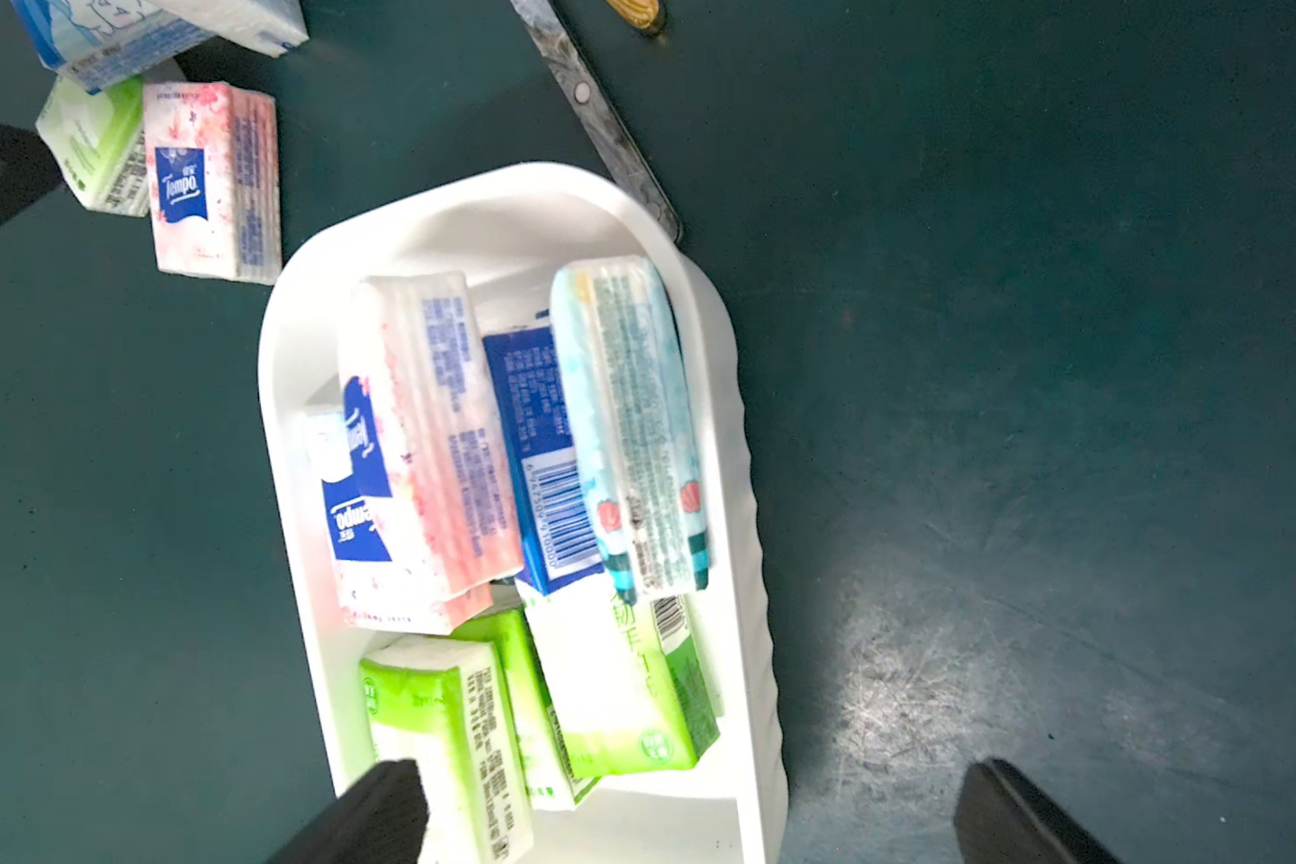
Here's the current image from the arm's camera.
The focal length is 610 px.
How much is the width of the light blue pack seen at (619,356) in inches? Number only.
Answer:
1.1
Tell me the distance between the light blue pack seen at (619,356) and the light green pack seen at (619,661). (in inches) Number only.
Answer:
4.3
